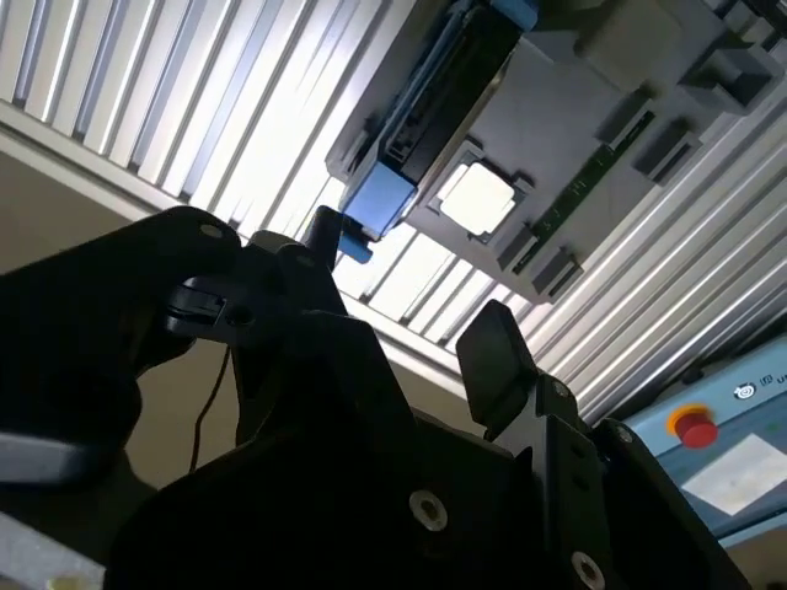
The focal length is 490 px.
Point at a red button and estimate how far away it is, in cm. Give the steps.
Pixel: (699, 430)
Opposite edges: (685, 415), (708, 445)
Size in the image = √((708 − 685)² + (445 − 415)²) = 38 px
Physical size ≈ 3.0 cm
Distance from the camera = focal length × physical size ÷ size in the image = 490 × 3.0 ÷ 38 = 38.7 cm
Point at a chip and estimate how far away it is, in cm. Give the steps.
Pixel: (477, 197)
Opposite edges: (448, 178), (503, 218)
Size in the image = √((503 − 448)² + (218 − 178)²) = 68 px
Physical size ≈ 4.9 cm
Distance from the camera = focal length × physical size ÷ size in the image = 490 × 4.9 ÷ 68 = 35.3 cm
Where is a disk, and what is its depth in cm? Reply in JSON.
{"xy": [437, 87], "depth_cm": 18.4}
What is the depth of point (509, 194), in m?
0.337
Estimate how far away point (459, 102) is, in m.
0.184
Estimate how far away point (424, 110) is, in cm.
18.7
